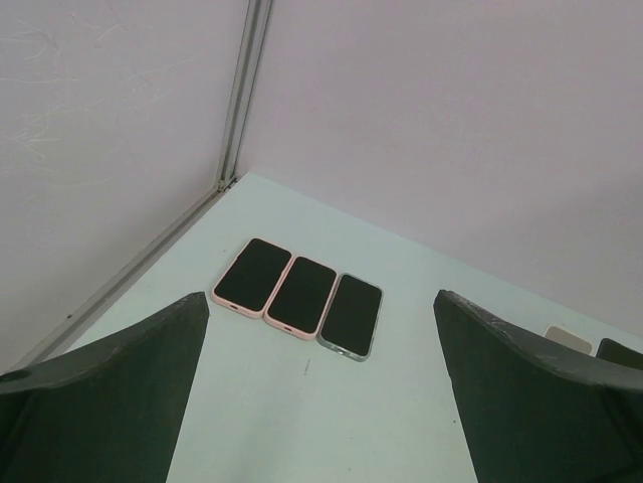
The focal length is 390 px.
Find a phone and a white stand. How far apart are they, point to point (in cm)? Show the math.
Phone: at (621, 352), depth ≈ 51.0 cm
White stand: at (568, 337), depth ≈ 50.8 cm
Difference across the image ≈ 7.4 cm
Depth difference = 51.0 - 50.8 = 0.2 cm
Straight-line distance = √(difference across the image² + depth difference²) = √(7.4² + 0.2²) = 7.4 cm
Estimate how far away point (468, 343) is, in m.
0.113
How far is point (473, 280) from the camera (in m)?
0.751
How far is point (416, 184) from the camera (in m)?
0.727
